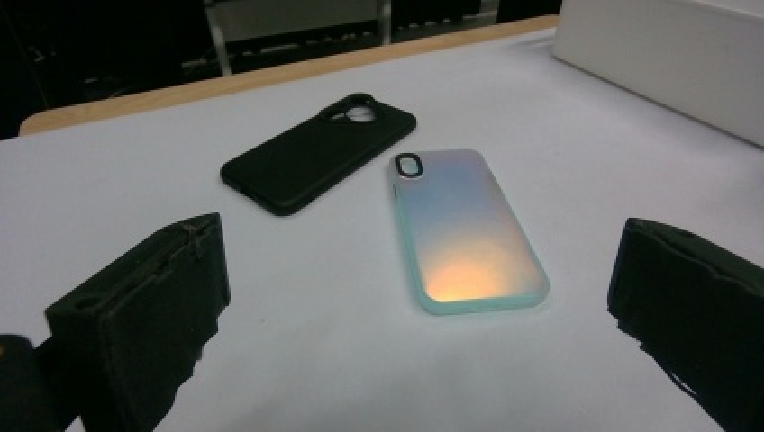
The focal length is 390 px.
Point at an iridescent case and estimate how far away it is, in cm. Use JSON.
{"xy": [463, 231], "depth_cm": 24.8}
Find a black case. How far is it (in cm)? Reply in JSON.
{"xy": [316, 153], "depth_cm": 30.7}
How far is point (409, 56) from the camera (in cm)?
48.4
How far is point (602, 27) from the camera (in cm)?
41.5
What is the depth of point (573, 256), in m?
0.244
